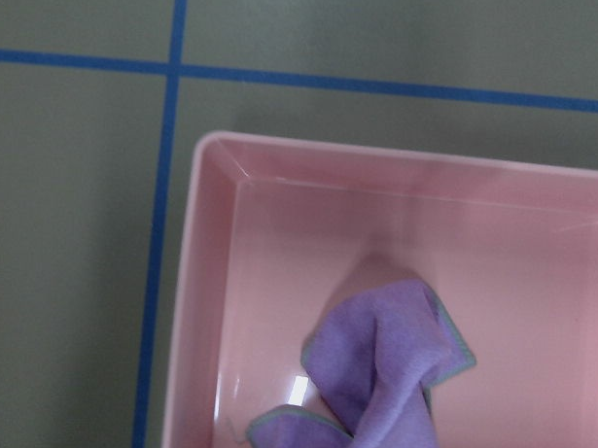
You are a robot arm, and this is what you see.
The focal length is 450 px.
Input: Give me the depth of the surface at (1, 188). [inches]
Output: 14.1 in.
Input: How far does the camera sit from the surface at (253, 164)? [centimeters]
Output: 31.5 cm.
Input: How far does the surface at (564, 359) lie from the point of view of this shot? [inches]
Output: 13.8 in.
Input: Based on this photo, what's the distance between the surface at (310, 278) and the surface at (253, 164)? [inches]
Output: 4.0 in.
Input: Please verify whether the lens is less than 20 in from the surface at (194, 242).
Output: Yep.
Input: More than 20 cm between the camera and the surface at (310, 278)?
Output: Yep.
